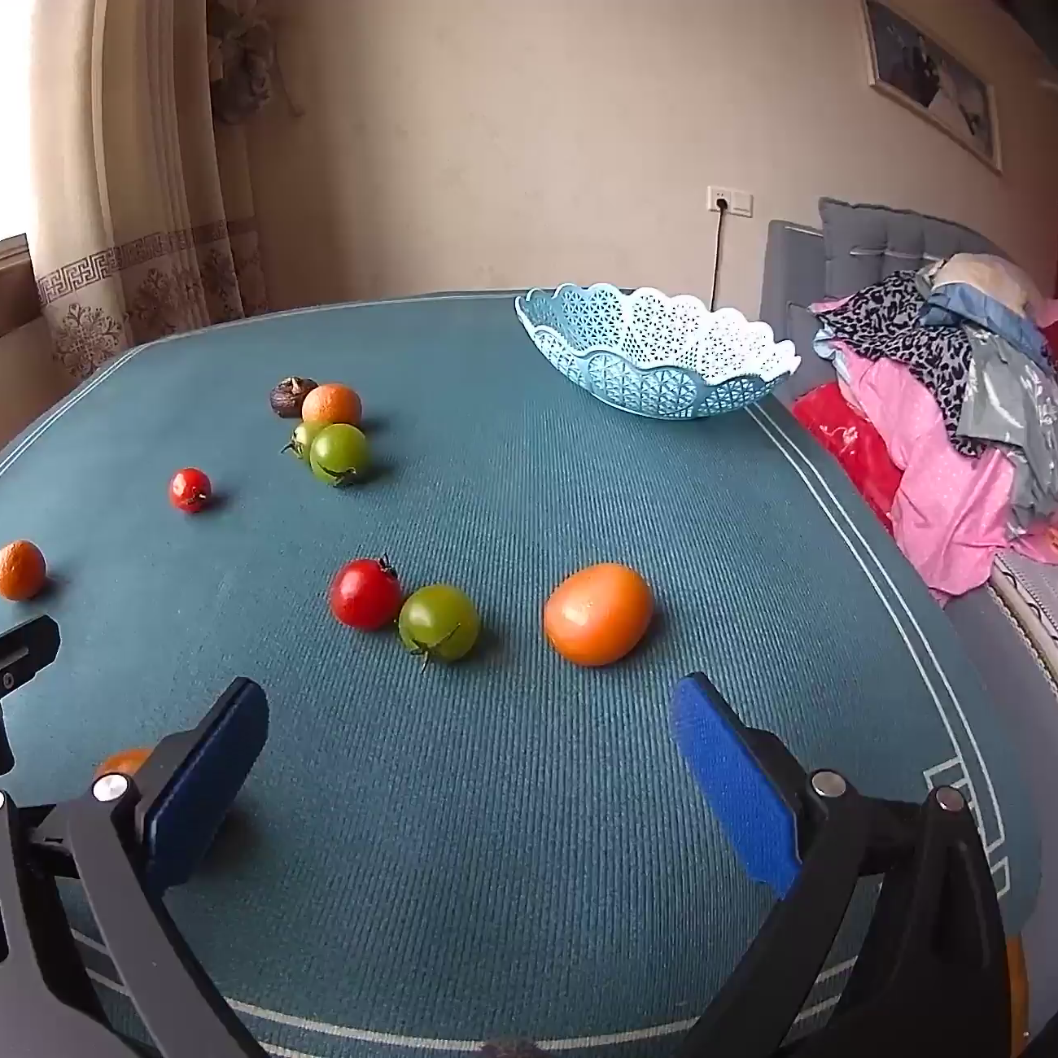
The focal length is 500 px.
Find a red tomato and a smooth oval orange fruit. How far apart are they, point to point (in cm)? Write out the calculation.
Red tomato: pixel (366, 585), depth ≈ 19.3 cm
Smooth oval orange fruit: pixel (601, 611), depth ≈ 16.9 cm
Offset in the image plane ≈ 8.7 cm
Depth offset = 19.3 - 16.9 = 2.4 cm
Distance = √(offset in the image plane² + depth offset²) = √(8.7² + 2.4²) = 9.0 cm
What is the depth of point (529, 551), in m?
0.234
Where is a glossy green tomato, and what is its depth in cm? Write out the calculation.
Pixel: (439, 618)
Edge pixels: (398, 622), (479, 622)
Size in pixels = 479 - 398 = 81 px
Physical size ≈ 3.0 cm
Distance from the camera = focal length · physical size / size in pixels = 500 · 3.0 / 81 = 18.5 cm
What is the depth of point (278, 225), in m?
1.275
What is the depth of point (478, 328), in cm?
49.5
